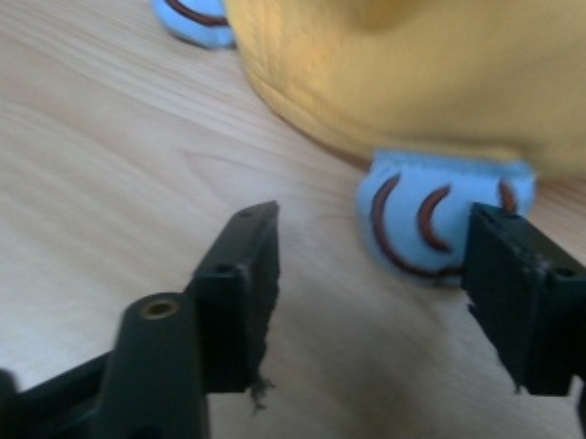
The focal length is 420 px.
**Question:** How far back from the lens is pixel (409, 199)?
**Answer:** 105 mm

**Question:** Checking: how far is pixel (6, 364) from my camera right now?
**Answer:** 113 mm

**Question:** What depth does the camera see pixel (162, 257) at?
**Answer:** 125 mm

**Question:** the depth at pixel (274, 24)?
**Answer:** 136 mm

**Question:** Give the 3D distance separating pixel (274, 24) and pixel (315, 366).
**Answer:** 106 mm

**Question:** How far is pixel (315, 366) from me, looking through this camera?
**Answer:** 110 mm

